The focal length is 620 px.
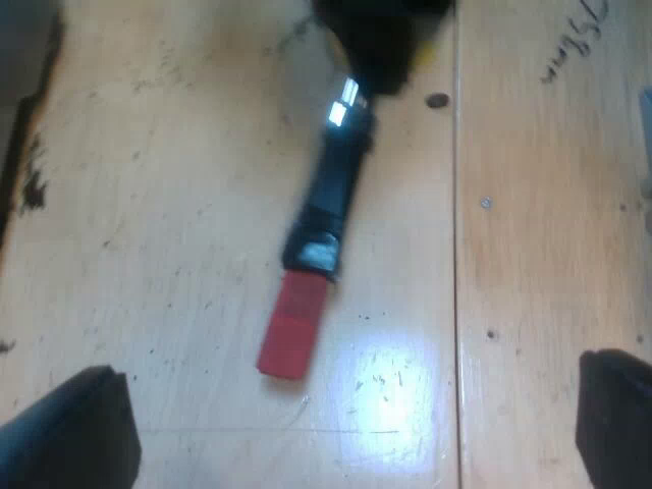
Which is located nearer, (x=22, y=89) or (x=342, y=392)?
(x=342, y=392)

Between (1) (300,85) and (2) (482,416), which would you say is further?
(1) (300,85)

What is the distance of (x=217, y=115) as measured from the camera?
350mm

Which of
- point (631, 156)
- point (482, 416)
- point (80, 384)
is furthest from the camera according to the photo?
point (631, 156)

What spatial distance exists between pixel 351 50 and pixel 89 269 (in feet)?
0.620

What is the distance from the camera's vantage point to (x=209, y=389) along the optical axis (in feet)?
0.983

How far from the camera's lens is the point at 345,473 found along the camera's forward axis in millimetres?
283

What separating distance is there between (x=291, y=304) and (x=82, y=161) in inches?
5.77

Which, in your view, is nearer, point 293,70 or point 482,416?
point 482,416

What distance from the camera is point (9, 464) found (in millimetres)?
82

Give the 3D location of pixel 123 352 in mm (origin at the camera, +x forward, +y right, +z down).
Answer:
(308, -104, 46)

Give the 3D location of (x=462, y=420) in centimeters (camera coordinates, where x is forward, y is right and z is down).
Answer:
(28.6, 5.9, 7.4)

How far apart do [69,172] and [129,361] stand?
11.4 centimetres

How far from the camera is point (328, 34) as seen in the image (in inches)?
14.28

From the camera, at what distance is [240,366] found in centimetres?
30.2

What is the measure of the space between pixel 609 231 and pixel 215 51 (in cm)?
24.0

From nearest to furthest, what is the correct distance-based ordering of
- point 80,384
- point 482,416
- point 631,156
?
1. point 80,384
2. point 482,416
3. point 631,156

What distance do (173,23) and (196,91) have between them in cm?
5.1

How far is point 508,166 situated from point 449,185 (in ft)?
0.107

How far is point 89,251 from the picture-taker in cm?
32.7

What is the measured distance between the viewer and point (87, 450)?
10.1 centimetres

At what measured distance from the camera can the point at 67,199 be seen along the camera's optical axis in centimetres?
33.8

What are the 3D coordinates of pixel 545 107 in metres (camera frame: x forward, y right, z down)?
(0.336, 0.114, -0.083)
